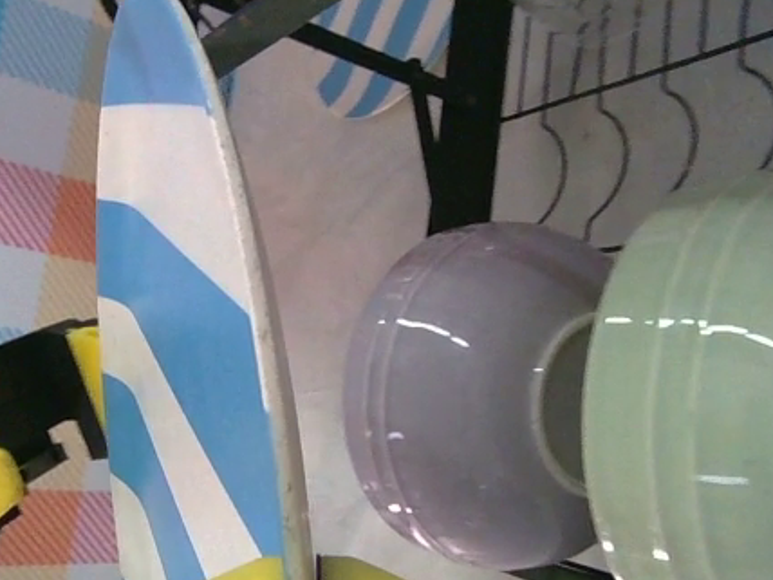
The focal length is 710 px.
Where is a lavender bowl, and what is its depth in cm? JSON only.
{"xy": [459, 418], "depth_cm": 25.9}
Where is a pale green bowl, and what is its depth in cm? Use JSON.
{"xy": [732, 418], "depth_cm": 17.0}
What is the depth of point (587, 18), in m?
0.372
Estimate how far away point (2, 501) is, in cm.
20.3
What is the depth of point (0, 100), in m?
0.738
